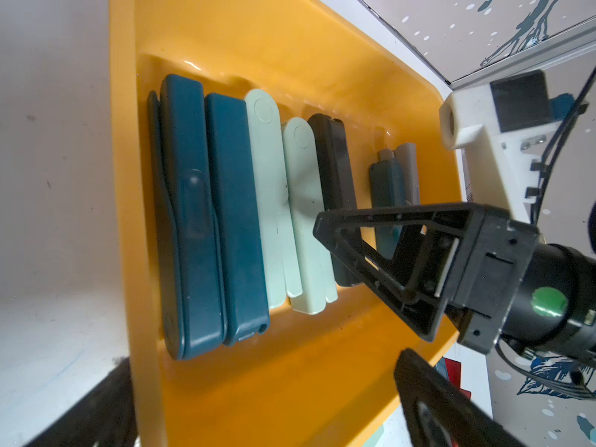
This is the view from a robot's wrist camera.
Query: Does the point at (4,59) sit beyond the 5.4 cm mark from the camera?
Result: Yes
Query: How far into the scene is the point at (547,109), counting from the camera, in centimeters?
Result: 14.9 cm
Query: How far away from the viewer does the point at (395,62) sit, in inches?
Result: 8.8 in
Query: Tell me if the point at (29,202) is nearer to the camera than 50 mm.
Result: No
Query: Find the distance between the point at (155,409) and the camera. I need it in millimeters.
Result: 76 mm
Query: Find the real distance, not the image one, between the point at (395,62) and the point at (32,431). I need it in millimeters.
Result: 321 mm
